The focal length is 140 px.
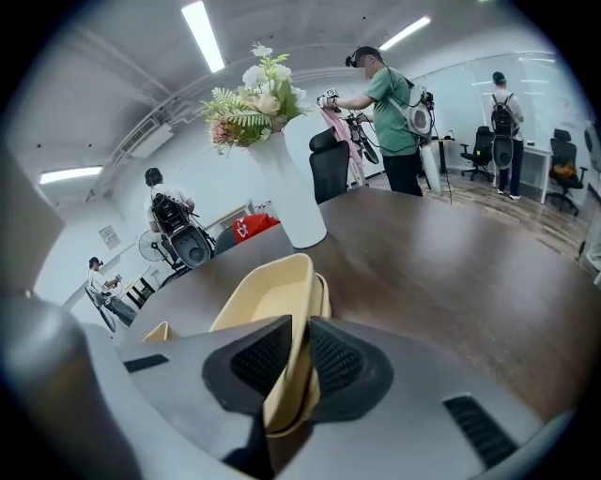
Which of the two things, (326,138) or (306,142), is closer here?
(326,138)

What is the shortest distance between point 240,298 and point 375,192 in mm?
488

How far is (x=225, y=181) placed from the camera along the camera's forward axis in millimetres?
2588

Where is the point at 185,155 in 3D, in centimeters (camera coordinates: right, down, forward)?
(-238.4, -189.5, 215.5)

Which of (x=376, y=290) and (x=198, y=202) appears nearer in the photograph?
(x=376, y=290)

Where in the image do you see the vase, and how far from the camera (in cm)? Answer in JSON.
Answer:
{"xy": [287, 202], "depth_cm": 26.7}

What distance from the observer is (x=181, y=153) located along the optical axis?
2113mm

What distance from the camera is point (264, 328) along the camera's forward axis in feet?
0.266

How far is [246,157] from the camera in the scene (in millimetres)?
2494

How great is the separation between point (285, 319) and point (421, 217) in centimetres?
31.2

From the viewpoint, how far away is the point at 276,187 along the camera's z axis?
0.829ft

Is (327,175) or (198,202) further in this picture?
(198,202)

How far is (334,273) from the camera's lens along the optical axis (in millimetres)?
218

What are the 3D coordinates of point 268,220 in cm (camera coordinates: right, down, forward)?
(-17.1, -13.5, 73.3)

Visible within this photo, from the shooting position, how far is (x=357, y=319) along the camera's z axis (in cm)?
14.4

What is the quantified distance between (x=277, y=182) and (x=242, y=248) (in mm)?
307

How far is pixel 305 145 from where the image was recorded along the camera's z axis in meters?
2.613

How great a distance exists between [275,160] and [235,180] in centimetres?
298.8

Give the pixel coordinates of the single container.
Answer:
(157, 331)
